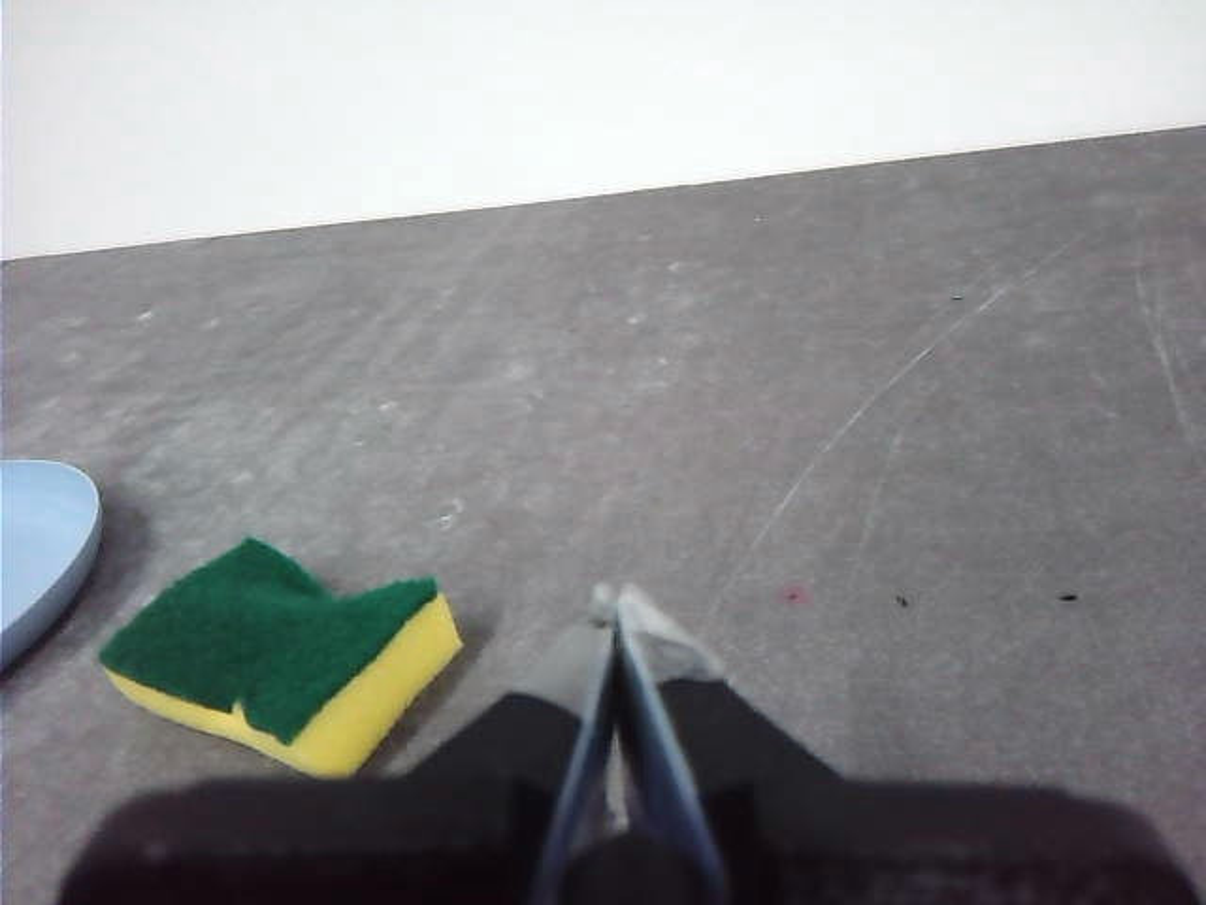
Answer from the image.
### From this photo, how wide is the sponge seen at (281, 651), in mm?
Something like 61 millimetres.

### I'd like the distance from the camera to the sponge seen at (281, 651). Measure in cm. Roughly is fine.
Looks like 28 centimetres.

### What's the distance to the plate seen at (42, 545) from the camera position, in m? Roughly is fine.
Estimated at 0.40 metres.

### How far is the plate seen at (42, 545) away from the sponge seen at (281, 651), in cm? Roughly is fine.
It's about 21 centimetres.

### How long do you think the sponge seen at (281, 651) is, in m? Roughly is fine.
About 0.10 metres, I think.

